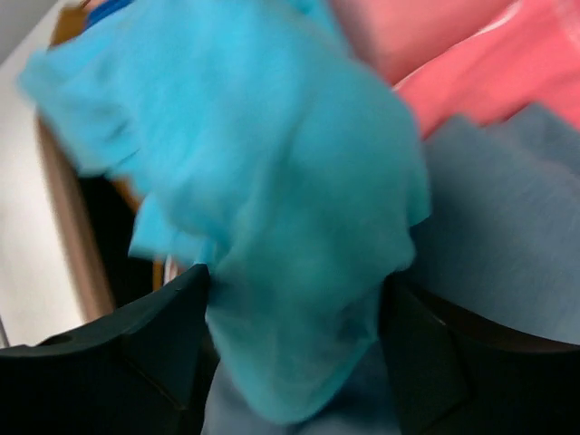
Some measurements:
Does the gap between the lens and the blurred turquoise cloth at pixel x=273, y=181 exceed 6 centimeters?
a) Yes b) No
a
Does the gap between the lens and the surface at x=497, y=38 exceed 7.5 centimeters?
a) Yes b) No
a
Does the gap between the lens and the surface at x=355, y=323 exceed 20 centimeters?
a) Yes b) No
b
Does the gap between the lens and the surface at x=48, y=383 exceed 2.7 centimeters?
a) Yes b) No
a
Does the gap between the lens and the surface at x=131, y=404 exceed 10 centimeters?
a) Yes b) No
b
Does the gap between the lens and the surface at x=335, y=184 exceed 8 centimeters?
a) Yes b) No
a
